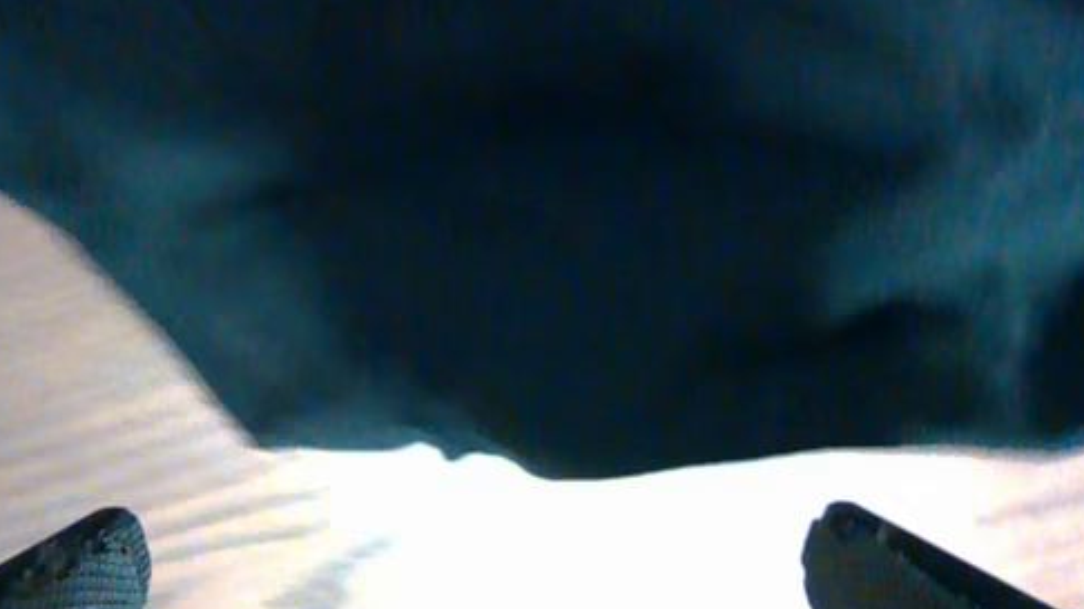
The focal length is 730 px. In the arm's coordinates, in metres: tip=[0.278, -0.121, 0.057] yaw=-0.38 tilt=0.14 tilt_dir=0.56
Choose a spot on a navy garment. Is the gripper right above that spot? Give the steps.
Navy garment: at (598, 184)
Spot straight below the gripper: (449, 337)
Offset right in the image ~ 0.031 m
Offset up in the image ~ 0.034 m
Image right, in the arm's axes = (cos(yaw), sin(yaw)) = (cos(-0.38), sin(-0.38)) = (0.929, -0.371)
Image up, in the arm's axes = (-sin(yaw), cos(yaw)) = (0.371, 0.929)
Move = offset right * image right + offset up * image up = 0.031 * (0.929, -0.371) + 0.034 * (0.371, 0.929) = (0.041, 0.020) m
Target = tip + move = (0.278, -0.121) + (0.041, 0.020) = (0.319, -0.101) m
Length of the move = sqrt(0.041**2 + 0.020**2) = 0.046 m
Lined up (within 0.02 m)? 0.046 >= 0.02, so no
